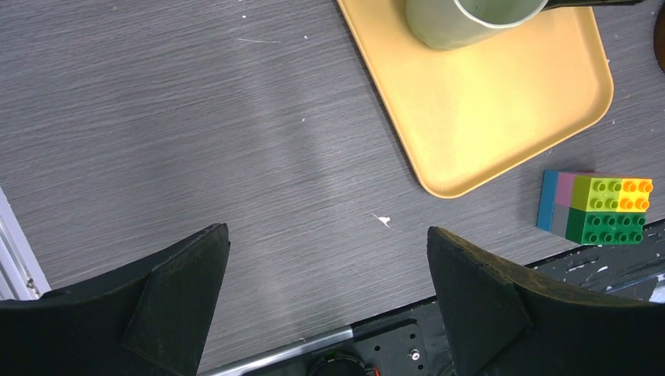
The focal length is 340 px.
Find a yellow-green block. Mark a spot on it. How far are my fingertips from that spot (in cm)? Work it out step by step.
Where the fingertips would meet: at (326, 230), depth ≈ 14.9 cm
Yellow-green block: at (597, 207), depth ≈ 30.5 cm
Forward = object depth - fingertip depth = 30.5 - 14.9 = 15.6 cm
Right of the fingertips ≈ 24.3 cm
Down from the fingertips ≈ -0.2 cm
Distance = √(forward² + right² + down²) = √(15.6² + 24.3² + (-0.2)²) = 28.9 cm
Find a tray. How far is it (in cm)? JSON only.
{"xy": [486, 110], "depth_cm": 33.7}
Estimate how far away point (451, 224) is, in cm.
35.6
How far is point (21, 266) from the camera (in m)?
0.309
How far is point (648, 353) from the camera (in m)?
0.049
